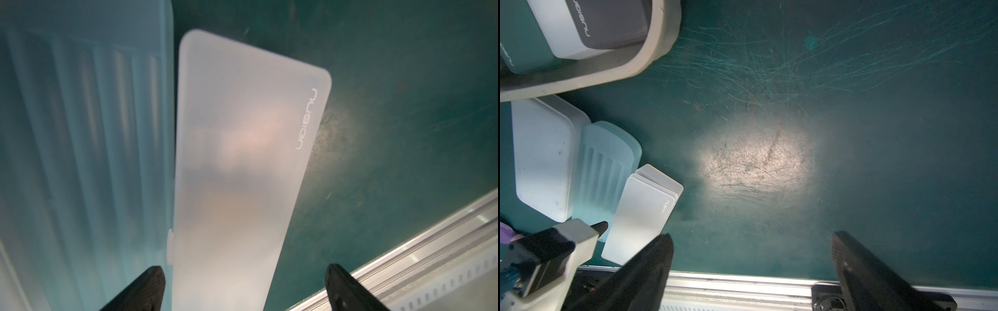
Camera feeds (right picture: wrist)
Give the lateral move that would center the gripper on the beige storage box at <651, 53>. Give it in centimetres.
=> 7.8 cm left.
Looking down the gripper's axis, how far ahead of the tips is the beige storage box at <651, 53> in centimetres?
=> 9.2 cm.
